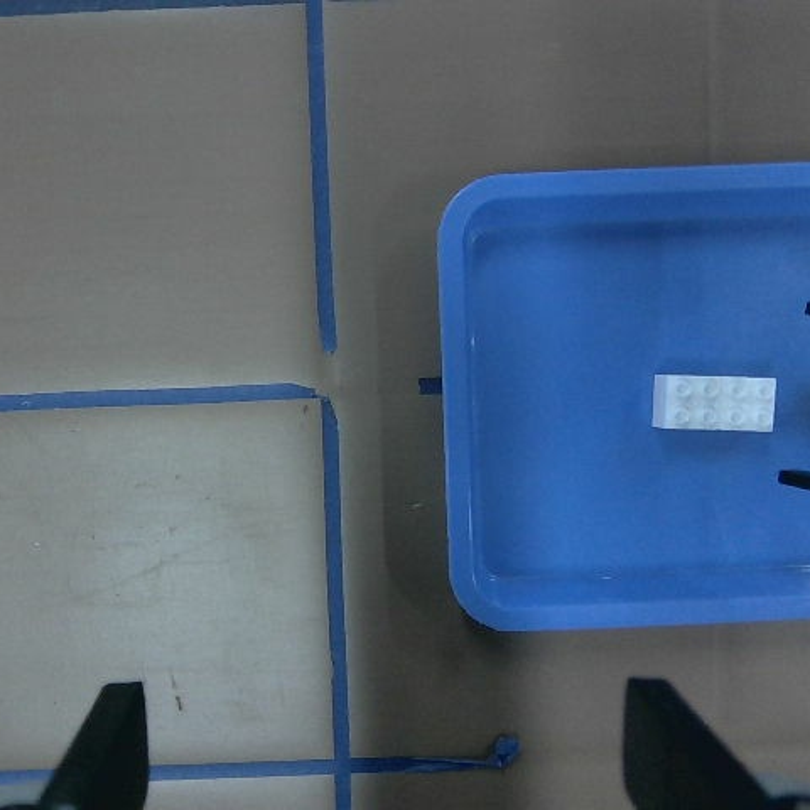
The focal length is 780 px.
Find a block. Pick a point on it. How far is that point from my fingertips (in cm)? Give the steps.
Where the fingertips would meet: at (389, 688), depth ≈ 16.0 cm
Block: at (689, 400), depth ≈ 46.4 cm
Forward = object depth - fingertip depth = 46.4 - 16.0 = 30.4 cm
Right of the fingertips ≈ 20.1 cm
Down from the fingertips ≈ -6.2 cm
Distance = √(forward² + right² + down²) = √(30.4² + 20.1² + (-6.2)²) = 37.0 cm
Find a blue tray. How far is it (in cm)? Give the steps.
Location: (591, 282)
Opposite edges: (649, 170), (665, 622)
Span in the image = √((665 - 649)² + (622 - 170)²) = 452 px
True span ≈ 26.4 cm
Distance from the camera = focal length × true span / span in the image = 780 × 26.4 / 452 = 45.6 cm
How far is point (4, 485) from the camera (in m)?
0.49
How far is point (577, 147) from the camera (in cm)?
47.8
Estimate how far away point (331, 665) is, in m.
0.49
